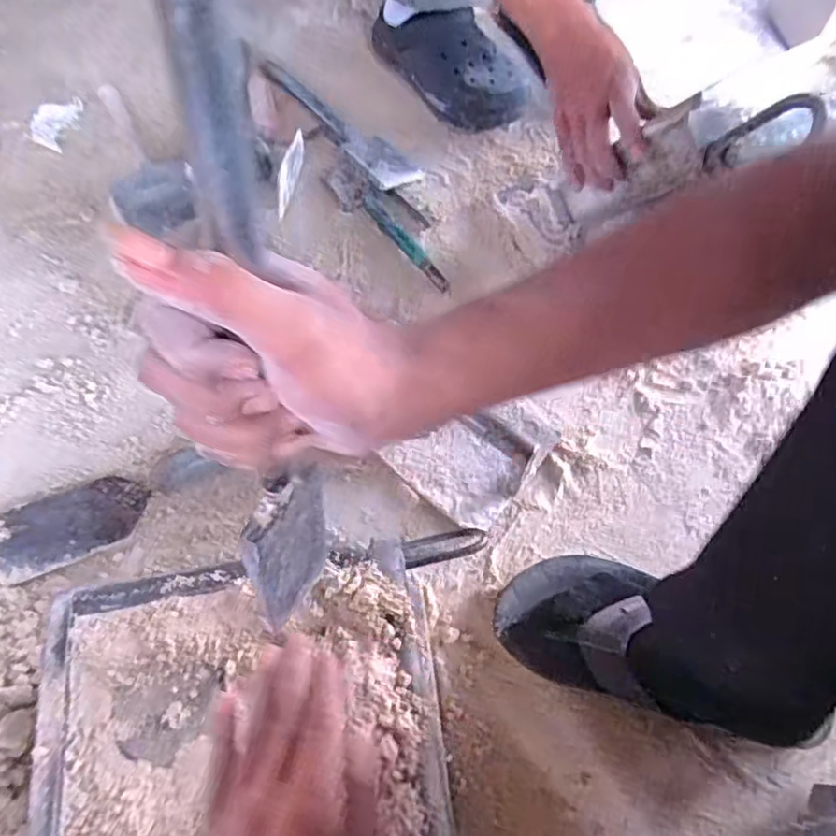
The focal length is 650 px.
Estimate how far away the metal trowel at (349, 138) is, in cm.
83.9
